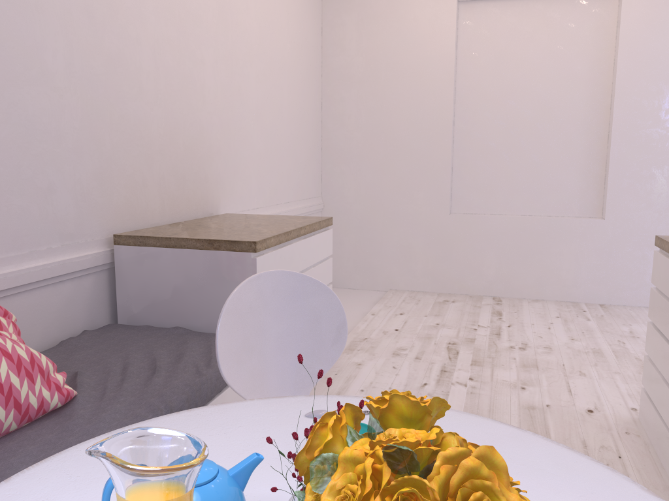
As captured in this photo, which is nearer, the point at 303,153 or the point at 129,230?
the point at 129,230

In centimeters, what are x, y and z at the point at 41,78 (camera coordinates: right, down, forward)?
(-105, -62, 208)

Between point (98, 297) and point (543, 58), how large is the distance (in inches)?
156

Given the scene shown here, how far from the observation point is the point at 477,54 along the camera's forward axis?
16.0ft

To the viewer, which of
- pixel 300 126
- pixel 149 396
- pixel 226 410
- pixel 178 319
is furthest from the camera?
pixel 300 126

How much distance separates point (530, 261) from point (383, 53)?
7.09 ft

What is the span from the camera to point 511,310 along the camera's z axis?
4.52 m

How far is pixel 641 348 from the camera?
11.9ft

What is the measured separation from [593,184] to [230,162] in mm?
3020

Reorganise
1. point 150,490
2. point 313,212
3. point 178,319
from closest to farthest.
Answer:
point 150,490, point 178,319, point 313,212

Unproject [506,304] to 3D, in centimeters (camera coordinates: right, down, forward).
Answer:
(140, 44, 473)

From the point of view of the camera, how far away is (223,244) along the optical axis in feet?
7.53

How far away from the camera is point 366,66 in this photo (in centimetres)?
500

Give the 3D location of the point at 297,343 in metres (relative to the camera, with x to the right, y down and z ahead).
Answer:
(-0.11, 0.28, 1.72)

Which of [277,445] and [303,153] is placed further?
[303,153]

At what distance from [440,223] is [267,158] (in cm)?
174

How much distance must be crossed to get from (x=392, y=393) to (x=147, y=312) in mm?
2108

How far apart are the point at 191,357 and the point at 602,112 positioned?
405 centimetres

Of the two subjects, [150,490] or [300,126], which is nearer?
[150,490]

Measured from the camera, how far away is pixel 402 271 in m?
5.18

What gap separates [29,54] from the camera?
2.02 m

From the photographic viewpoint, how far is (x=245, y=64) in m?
3.66

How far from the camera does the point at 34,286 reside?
2.08 metres
